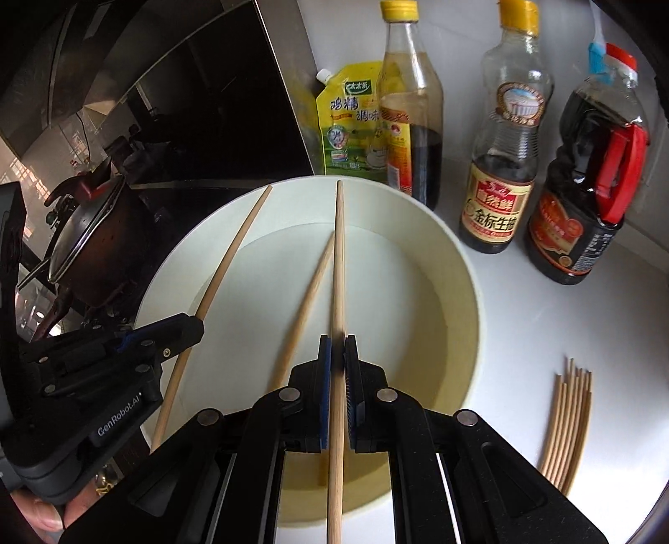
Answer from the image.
What distance separates the spot at (517, 144) from the camera?
1. 5.7 inches
2. 10.9 inches
3. 2.9 inches
1.

What distance separates the spot at (321, 103) from the camera?
1. 11.5 inches
2. 7.1 inches
3. 4.4 inches
1.

What distance separates the spot at (241, 396) from the camera?
1. 7.6 inches
2. 15.1 inches
3. 30.0 inches
1.

What distance separates the spot at (354, 107) from the camera?
1. 11.2 inches
2. 21.5 inches
3. 41.3 inches
1.

What distance separates the spot at (517, 263) from the camera?
1. 5.6 inches
2. 9.2 inches
2.

What distance separates the spot at (221, 219) from the camera?
1. 17.4 inches
2. 30.4 inches
3. 10.0 inches
4. 53.0 inches
3.

